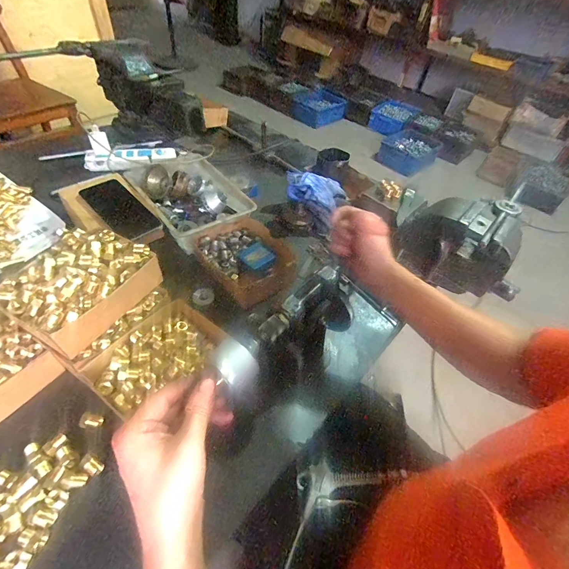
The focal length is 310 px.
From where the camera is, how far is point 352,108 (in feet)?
8.152

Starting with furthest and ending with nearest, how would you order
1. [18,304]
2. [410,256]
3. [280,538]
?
[410,256] > [280,538] > [18,304]

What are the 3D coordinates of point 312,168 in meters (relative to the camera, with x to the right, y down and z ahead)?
(0.068, -0.283, 0.755)

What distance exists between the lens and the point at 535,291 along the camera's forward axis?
0.533m

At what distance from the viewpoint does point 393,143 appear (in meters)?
2.430

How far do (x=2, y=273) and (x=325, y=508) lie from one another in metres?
0.638

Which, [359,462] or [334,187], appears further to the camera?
[334,187]

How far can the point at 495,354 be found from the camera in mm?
383

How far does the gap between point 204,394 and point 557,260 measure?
0.570 meters

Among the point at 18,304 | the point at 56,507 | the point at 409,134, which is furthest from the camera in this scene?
the point at 409,134

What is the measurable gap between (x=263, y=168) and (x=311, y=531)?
80.8cm

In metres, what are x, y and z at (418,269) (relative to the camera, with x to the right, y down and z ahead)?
(0.272, -0.031, 0.627)

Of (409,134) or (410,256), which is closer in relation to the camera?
(410,256)

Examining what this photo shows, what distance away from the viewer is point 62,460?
36.1 cm

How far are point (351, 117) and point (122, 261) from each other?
2.689m

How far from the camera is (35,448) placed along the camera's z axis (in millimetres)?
364

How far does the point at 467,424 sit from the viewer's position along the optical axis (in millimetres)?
934

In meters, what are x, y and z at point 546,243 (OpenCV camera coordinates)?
(0.420, -0.066, 0.493)

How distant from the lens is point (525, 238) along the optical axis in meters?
0.507

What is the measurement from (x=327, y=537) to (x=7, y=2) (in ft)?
7.206

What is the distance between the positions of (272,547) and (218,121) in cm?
109.1

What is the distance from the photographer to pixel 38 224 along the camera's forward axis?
24.15 inches

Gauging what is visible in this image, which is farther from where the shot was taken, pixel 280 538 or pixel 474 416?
pixel 474 416
